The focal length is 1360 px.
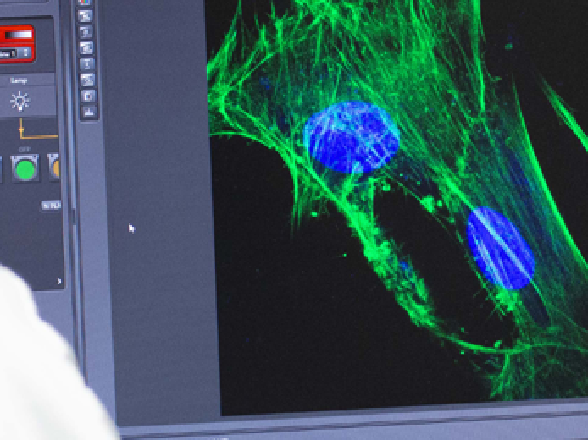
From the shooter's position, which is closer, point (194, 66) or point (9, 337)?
point (9, 337)

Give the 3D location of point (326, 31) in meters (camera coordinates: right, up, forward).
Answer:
(0.02, 0.12, 0.84)

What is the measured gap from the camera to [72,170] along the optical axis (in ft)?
2.74

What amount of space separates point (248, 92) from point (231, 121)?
0.07 feet

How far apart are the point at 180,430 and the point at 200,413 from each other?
2 cm

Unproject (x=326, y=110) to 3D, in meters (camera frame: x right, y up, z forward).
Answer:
(0.02, 0.07, 0.85)

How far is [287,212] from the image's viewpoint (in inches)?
33.6

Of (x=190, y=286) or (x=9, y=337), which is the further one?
(x=190, y=286)

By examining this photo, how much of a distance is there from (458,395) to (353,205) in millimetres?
136

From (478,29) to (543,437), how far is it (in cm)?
26

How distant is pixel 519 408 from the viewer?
2.88 ft

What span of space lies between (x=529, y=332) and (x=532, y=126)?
0.13 meters

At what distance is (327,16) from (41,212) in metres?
0.21

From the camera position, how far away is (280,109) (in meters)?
0.84

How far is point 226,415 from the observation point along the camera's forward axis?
857 mm

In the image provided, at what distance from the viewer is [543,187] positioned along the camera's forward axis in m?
0.87

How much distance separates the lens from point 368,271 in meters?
0.86

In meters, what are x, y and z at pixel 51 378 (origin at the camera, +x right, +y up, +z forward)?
(-0.08, -0.05, 0.46)

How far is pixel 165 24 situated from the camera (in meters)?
0.83

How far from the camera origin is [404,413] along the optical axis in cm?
87
